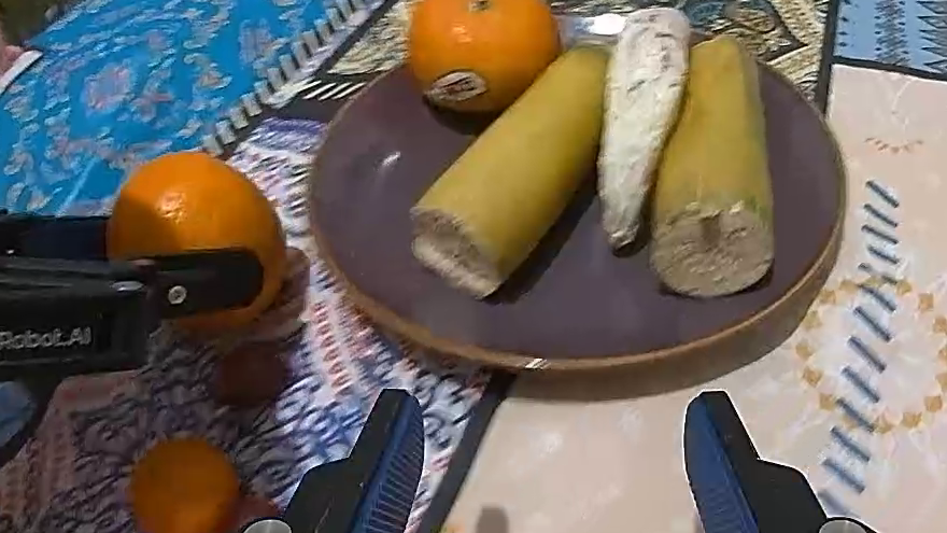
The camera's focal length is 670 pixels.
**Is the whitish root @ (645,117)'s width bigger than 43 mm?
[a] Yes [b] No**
b

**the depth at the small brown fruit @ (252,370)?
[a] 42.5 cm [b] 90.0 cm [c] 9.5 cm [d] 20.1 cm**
d

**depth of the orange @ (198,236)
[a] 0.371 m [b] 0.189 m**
b

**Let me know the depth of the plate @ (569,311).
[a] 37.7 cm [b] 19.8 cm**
b

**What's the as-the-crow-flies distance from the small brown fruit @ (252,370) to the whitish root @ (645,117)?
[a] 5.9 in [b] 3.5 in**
a

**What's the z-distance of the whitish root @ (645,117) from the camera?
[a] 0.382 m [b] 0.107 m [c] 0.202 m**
c

